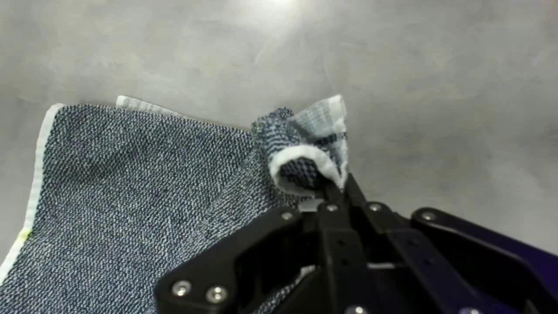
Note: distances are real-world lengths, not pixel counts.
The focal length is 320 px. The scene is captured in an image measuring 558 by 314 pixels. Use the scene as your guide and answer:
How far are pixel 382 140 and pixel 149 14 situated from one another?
26.6 cm

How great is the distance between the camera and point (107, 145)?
0.29 metres

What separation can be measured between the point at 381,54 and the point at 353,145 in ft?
0.30

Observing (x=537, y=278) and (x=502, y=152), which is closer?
(x=537, y=278)

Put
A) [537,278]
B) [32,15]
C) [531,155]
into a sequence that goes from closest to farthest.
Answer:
[537,278]
[531,155]
[32,15]

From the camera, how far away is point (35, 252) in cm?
28.3

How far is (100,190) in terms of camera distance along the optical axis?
289 millimetres

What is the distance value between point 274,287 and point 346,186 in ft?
0.19

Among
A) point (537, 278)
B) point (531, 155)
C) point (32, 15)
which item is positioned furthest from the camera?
point (32, 15)

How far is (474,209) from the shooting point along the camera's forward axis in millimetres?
264

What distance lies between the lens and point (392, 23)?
0.990 ft

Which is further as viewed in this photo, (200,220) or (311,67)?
(311,67)

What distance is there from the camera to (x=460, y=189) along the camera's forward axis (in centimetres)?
26.8

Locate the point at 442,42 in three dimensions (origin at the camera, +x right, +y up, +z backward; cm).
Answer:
(15.0, 10.7, -29.3)

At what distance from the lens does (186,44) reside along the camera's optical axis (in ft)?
1.05

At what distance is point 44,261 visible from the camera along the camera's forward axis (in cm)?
28.0

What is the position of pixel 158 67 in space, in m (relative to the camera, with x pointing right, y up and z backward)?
(-0.119, 0.091, -0.319)

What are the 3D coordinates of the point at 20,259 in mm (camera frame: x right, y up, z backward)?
(-227, -88, -281)

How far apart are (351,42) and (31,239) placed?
1.122ft

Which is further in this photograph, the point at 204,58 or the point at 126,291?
the point at 204,58

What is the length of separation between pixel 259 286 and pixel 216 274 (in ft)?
0.08

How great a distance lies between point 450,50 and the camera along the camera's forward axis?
0.29 metres
